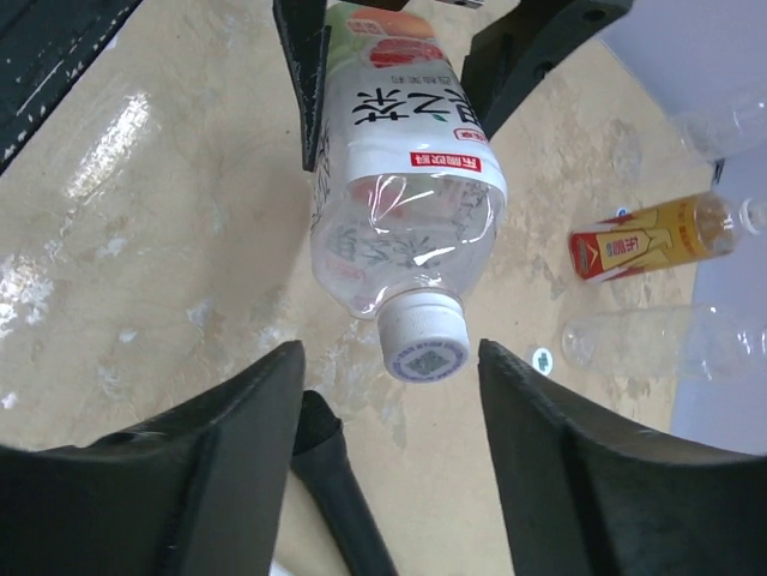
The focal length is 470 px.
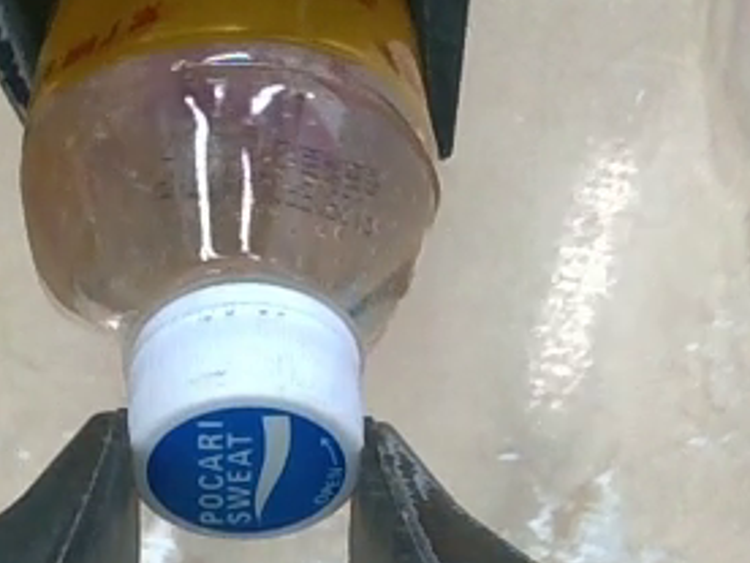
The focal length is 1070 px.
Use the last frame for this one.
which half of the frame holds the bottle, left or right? left
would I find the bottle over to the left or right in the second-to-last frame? right
